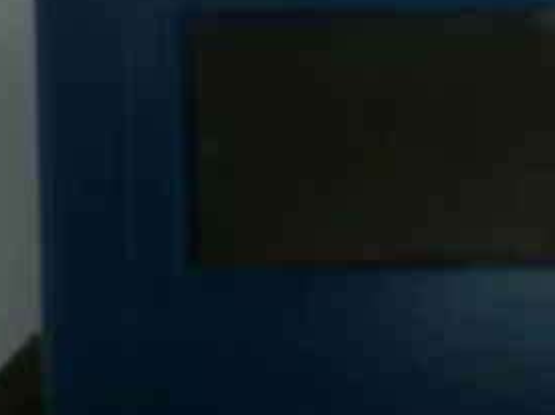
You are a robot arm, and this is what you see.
- does the camera sit more than 0.05 m from the eraser seen at (374, 268)
- Yes.
- Judge whether the spot at (489, 184) lies more than 0.2 m away from the camera.
- No.
- i need the depth for the spot at (225, 144)
Round it.
- Around 0.09 m.
- What distance is the spot at (87, 212) from the camera at? Round it.
- Around 0.09 m.
- Check whether the distance from the camera to the spot at (241, 333) exceeds 0.2 m.
- No.
